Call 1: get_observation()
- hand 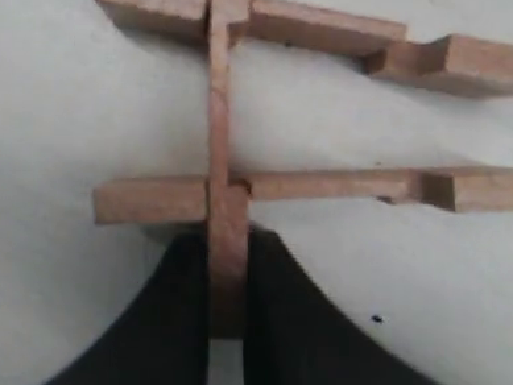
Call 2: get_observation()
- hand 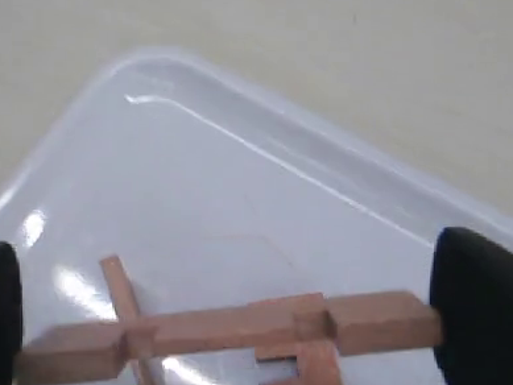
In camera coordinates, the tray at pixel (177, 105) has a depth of 26.4 cm.
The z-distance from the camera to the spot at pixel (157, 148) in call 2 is 25.6 cm.
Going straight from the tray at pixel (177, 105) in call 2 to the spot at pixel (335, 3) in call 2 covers 8.4 cm.
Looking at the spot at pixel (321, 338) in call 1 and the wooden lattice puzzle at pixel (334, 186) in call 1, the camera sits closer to the spot at pixel (321, 338) in call 1.
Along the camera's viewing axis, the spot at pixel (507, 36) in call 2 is 27.3 cm out.
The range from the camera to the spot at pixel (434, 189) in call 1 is 11.3 cm.
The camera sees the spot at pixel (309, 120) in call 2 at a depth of 25.4 cm.
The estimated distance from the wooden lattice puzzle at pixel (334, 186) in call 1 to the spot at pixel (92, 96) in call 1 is 4.9 cm.
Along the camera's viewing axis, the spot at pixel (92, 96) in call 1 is 12.3 cm out.
